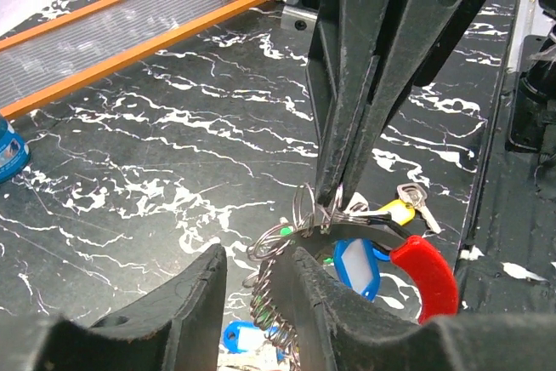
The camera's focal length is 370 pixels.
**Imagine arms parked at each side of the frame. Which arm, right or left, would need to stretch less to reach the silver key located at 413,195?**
right

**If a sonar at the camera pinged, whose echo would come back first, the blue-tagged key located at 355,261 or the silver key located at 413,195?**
the blue-tagged key

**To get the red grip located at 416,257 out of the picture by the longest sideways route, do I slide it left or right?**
left

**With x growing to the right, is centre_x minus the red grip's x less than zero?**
yes

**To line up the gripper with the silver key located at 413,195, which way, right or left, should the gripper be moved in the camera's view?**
right

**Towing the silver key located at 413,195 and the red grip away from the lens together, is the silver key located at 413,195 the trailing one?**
no

